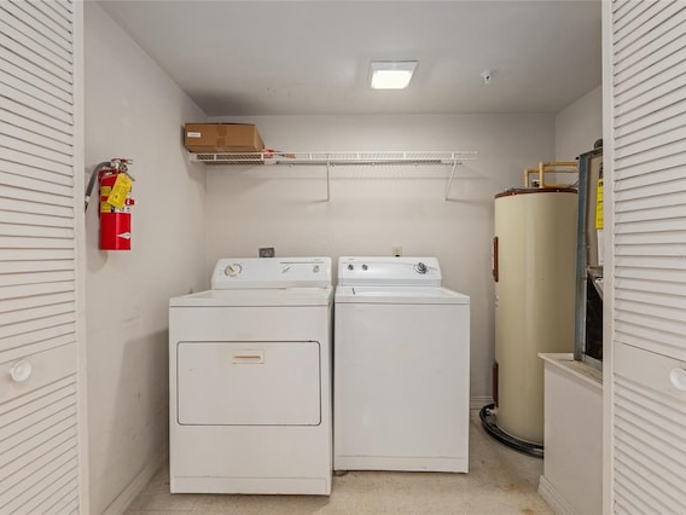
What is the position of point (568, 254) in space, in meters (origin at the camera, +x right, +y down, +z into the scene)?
(1.38, -0.02, 2.21)

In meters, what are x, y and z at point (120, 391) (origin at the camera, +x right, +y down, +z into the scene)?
(-1.08, 0.64, 1.68)

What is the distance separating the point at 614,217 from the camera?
103 cm

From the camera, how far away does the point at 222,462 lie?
1.73 metres

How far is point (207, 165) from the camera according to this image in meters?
2.79

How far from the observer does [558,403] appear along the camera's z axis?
165cm

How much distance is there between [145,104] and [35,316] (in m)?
1.43

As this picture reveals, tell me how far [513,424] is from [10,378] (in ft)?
8.33

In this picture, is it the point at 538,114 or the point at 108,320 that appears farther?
the point at 538,114

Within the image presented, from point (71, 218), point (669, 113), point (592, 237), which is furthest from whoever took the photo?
point (592, 237)

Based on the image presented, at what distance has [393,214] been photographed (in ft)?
9.30

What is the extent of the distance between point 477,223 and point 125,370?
256 centimetres

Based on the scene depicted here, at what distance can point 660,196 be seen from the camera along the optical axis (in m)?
0.89

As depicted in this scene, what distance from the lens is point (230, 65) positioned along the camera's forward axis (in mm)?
2066

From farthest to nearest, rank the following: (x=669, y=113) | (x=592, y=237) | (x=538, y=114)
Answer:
(x=538, y=114) > (x=592, y=237) > (x=669, y=113)

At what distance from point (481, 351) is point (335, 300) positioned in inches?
61.4

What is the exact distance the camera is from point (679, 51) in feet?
2.74

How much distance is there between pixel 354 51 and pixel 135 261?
161 centimetres

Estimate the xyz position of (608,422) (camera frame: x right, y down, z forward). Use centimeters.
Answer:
(77, 48, 105)

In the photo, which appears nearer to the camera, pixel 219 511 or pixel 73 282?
pixel 73 282

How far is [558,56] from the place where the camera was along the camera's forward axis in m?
2.01

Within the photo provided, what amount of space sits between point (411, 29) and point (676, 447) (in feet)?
6.11

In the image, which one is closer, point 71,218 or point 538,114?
point 71,218
